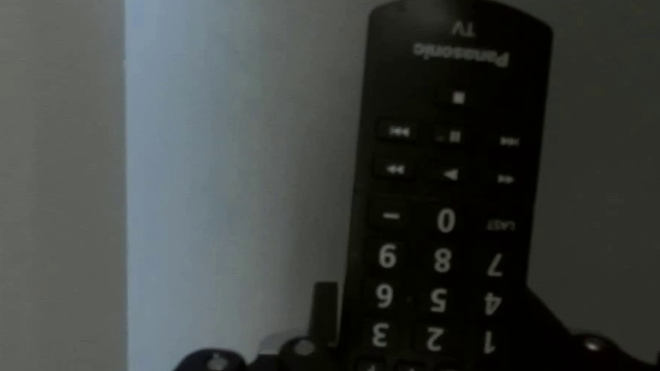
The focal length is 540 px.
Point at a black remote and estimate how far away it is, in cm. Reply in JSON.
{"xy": [441, 202], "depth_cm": 13.5}
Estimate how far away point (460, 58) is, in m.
0.135
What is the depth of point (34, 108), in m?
0.202
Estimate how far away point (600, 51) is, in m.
0.202
